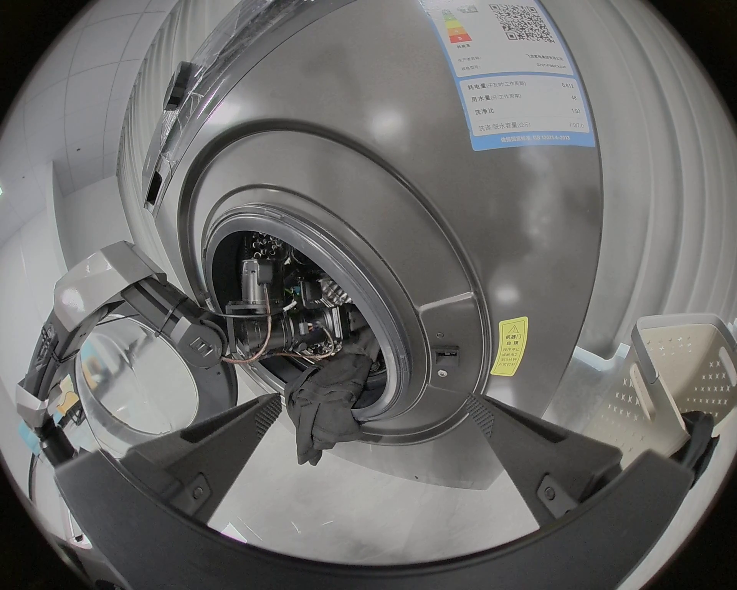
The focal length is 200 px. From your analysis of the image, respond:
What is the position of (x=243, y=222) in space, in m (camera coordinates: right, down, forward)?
(-0.113, -0.065, 0.156)

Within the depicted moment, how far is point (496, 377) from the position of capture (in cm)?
13.1

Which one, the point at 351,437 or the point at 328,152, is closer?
the point at 328,152

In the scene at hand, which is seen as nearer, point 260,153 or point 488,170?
point 488,170

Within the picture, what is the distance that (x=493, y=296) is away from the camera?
0.343ft

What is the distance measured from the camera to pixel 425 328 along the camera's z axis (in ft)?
0.47

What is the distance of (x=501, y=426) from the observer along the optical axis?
64mm

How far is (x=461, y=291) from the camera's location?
0.379 ft

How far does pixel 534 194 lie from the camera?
0.07 metres

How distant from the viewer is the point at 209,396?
0.30m

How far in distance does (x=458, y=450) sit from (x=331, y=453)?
1.421ft

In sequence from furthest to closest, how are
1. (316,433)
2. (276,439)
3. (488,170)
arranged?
(276,439)
(316,433)
(488,170)

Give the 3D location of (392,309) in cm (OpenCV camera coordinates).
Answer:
(1.8, 1.0, 14.6)

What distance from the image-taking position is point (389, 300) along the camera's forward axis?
0.14 meters

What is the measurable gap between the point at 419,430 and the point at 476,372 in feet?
0.50

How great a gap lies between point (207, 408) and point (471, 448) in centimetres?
46.9

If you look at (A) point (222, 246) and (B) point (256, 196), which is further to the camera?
(A) point (222, 246)

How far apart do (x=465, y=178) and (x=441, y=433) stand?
26.2 cm

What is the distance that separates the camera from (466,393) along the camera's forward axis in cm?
16.0

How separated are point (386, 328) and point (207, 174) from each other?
23.4 centimetres

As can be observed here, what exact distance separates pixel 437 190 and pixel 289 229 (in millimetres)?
105

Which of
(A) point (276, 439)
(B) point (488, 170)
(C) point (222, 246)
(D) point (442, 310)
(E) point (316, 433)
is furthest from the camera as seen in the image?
(A) point (276, 439)

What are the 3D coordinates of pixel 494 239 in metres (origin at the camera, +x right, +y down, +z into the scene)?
(0.064, -0.028, 0.090)
